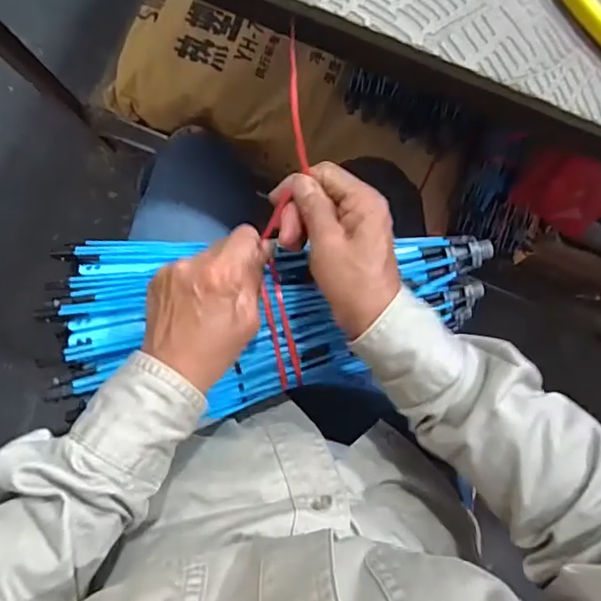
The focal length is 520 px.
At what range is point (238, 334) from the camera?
13.11 inches

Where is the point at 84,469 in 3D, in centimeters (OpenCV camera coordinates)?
(-11.3, 8.8, 29.7)

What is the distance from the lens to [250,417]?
1.406 feet

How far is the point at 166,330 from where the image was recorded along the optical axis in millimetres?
324

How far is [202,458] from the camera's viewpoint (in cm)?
36.5

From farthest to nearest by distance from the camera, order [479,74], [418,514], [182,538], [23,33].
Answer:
[23,33] → [418,514] → [182,538] → [479,74]

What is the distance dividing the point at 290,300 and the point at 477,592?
203 mm

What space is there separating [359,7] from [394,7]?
0.020m

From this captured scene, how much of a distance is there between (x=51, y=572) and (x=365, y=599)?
15.0 cm

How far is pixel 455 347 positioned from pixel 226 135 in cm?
67.5

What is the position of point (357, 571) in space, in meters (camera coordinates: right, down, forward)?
(0.028, 0.127, 0.259)

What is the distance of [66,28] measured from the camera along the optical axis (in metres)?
1.169

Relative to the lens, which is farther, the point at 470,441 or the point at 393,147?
the point at 393,147

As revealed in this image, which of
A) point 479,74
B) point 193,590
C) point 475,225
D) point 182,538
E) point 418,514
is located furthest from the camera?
point 475,225

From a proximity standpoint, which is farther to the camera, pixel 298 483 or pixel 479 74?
pixel 298 483

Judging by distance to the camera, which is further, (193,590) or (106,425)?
(106,425)

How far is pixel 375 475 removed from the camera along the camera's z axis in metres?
0.371

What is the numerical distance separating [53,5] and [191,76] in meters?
0.543

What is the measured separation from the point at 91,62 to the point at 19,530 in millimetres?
963

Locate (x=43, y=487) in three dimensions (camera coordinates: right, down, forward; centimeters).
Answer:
(-12.7, 9.2, 28.4)

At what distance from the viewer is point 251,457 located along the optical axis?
36.0 cm

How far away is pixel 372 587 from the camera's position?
24.3 cm

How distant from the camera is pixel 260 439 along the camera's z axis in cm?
37.2
